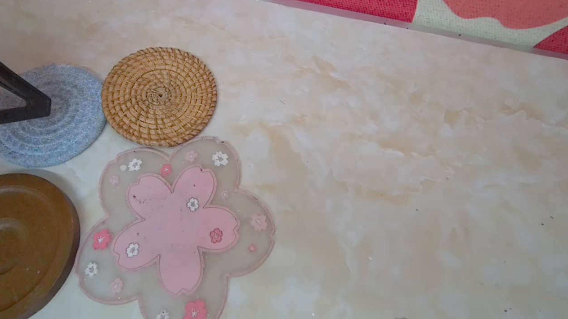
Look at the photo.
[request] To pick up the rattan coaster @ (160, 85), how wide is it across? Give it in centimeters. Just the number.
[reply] 10.9
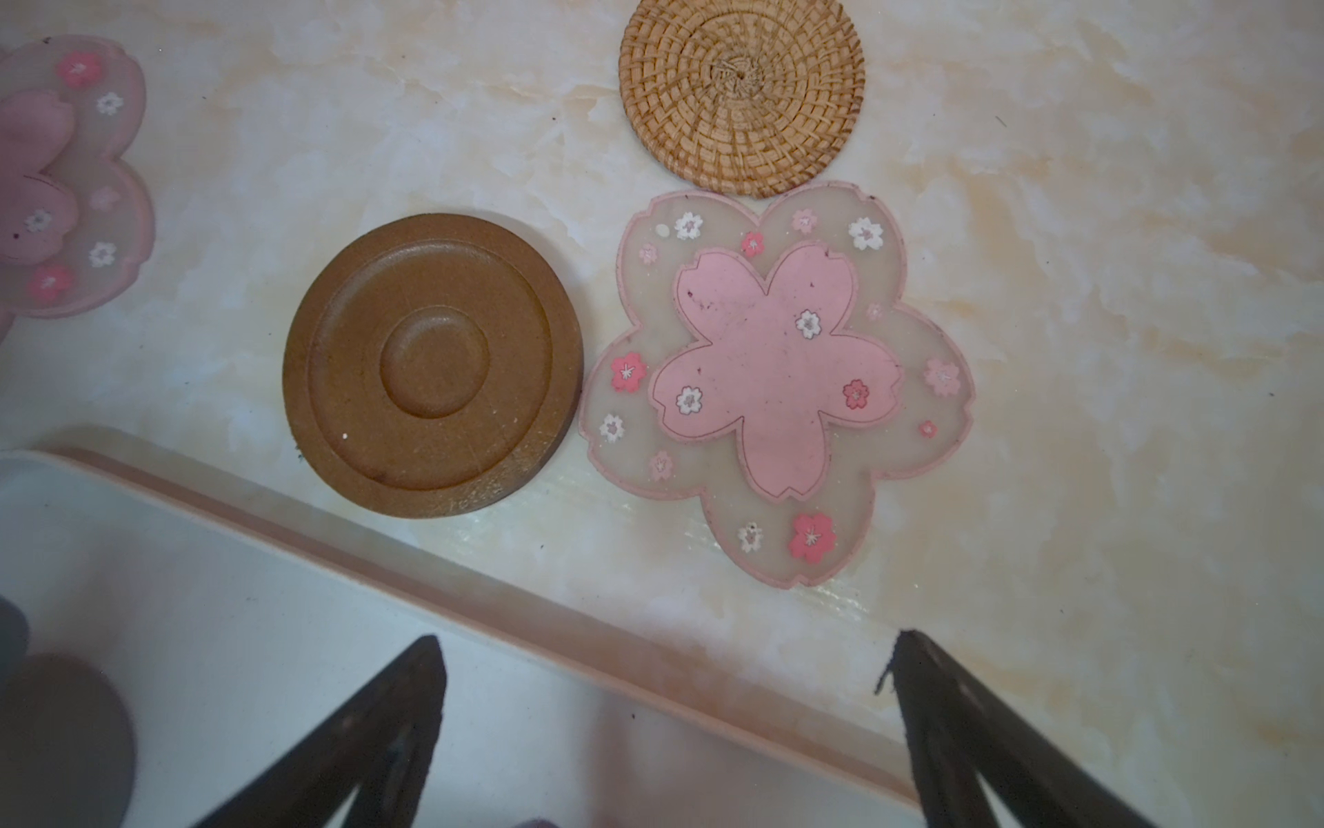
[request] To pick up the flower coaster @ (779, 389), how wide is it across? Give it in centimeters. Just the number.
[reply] 14.9
